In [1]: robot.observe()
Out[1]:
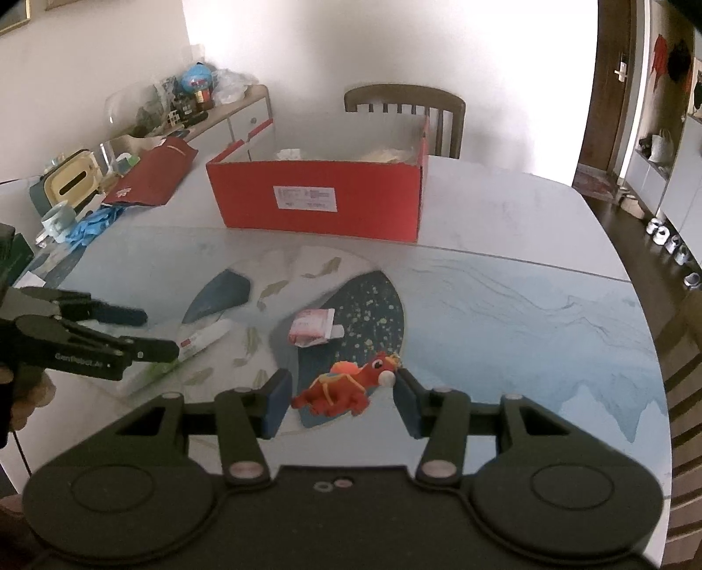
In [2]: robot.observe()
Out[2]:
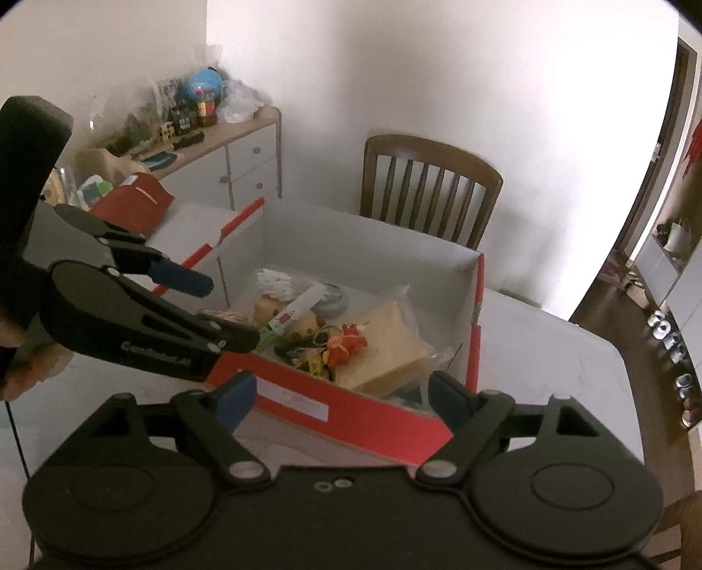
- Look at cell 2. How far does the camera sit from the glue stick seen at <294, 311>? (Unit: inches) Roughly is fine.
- around 13 inches
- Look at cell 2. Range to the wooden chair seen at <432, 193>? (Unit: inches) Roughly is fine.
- around 41 inches
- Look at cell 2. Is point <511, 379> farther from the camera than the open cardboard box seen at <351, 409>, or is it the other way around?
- point <511, 379>
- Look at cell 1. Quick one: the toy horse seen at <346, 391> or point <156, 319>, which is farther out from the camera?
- point <156, 319>
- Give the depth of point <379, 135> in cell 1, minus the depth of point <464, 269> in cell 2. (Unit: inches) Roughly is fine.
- 6 inches
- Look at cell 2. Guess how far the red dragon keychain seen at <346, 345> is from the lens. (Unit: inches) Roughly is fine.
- around 11 inches
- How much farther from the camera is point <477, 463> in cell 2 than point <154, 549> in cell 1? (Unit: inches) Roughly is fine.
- 1 inch
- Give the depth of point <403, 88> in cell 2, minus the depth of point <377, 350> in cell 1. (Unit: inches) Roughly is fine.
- 22 inches
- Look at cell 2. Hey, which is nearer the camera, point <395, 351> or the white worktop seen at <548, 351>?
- point <395, 351>
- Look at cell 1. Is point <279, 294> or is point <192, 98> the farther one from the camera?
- point <192, 98>
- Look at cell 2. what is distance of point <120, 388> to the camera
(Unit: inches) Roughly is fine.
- around 12 inches
